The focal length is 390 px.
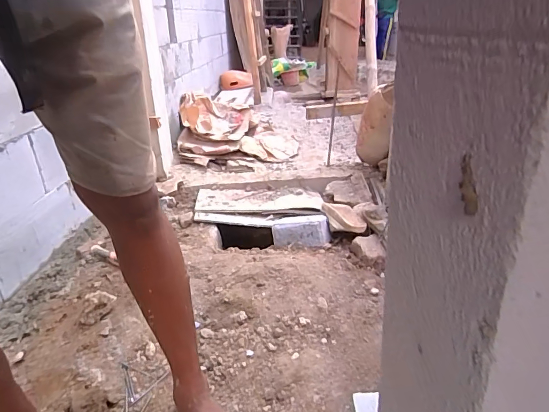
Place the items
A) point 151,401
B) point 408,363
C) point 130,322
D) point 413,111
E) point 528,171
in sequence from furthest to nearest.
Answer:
1. point 130,322
2. point 151,401
3. point 408,363
4. point 413,111
5. point 528,171

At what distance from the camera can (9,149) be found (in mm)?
1034

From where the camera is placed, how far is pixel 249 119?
2333 millimetres

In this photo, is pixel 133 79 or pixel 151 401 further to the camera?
pixel 151 401

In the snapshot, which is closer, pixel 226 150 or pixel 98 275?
pixel 98 275

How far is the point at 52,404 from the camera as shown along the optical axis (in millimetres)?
760

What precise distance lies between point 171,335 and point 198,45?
2.330 m

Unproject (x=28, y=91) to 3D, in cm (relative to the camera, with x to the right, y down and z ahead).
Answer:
(-28.2, -13.2, 43.6)

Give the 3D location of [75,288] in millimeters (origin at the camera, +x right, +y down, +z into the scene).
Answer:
(-587, 242, 1133)

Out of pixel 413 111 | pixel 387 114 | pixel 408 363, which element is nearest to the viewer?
pixel 413 111

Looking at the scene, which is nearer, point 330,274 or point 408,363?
point 408,363

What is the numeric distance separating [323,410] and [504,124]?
2.531ft

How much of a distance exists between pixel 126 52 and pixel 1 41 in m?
0.140

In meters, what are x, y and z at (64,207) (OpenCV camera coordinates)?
(-0.694, 0.005, 1.269)

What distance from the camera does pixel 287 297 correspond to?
41.30 inches

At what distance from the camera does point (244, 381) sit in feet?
2.747

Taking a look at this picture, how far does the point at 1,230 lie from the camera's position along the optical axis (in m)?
1.014

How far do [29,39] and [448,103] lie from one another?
45.0 cm

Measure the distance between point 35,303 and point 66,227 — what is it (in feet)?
0.940

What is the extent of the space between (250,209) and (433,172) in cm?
145.1

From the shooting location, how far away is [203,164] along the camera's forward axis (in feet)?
6.567

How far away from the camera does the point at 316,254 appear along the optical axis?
1318mm

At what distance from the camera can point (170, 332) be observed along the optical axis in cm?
64.6
